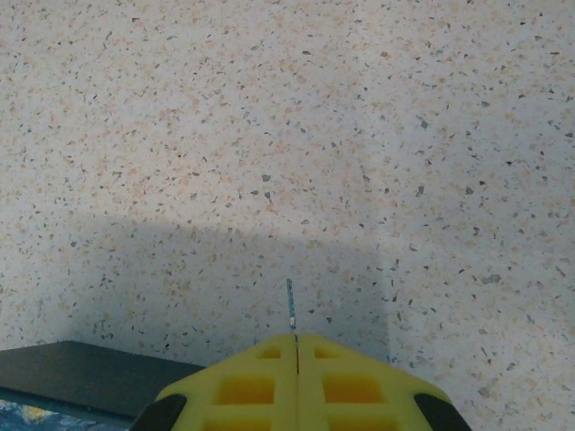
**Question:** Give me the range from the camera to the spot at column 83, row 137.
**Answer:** 21.0 cm

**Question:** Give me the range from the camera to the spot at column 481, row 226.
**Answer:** 15.5 cm

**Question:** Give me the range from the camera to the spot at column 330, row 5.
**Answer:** 19.4 cm

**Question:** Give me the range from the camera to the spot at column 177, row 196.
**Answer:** 18.9 cm

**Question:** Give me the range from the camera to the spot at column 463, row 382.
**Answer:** 14.4 cm

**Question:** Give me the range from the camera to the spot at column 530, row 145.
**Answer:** 15.8 cm

